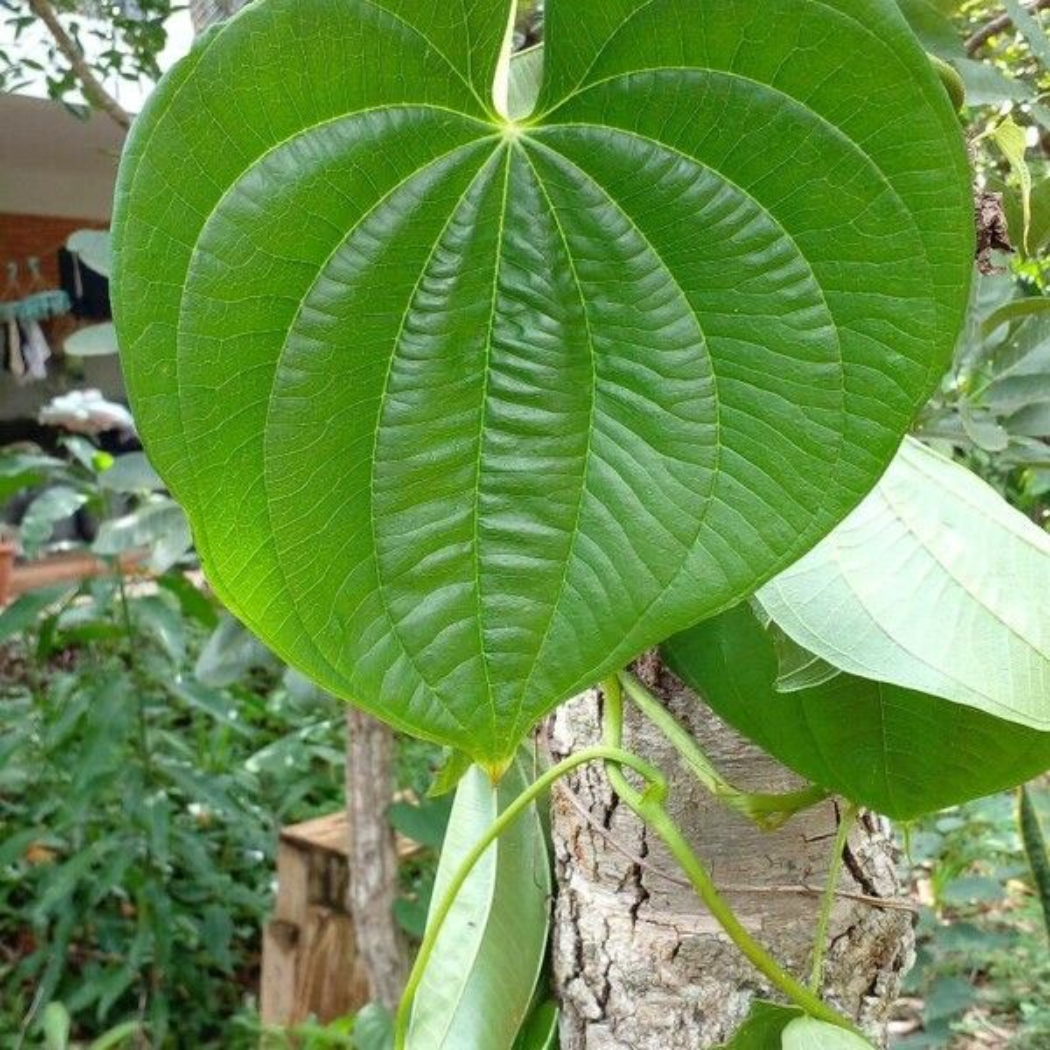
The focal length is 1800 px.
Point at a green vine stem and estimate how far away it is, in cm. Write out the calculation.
Location: (700, 874)
Edges: (602, 685), (851, 1031)
Size in pixels = √((851 - 602)² + (1031 - 685)²) = 426 px
Physical size ≈ 12.7 cm
Distance from the camera = focal length · physical size / size in pixels = 1800 · 12.7 / 426 = 53.7 cm
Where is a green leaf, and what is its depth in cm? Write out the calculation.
Location: (485, 926)
Edges: (468, 1045), (517, 758)
Size in pixels = √((517 - 468)² + (1045 - 758)²) = 291 px
Physical size ≈ 9.7 cm
Distance from the camera = focal length · physical size / size in pixels = 1800 · 9.7 / 291 = 60.0 cm
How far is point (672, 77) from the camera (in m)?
0.48
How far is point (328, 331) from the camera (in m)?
0.48
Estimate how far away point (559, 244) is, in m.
0.49
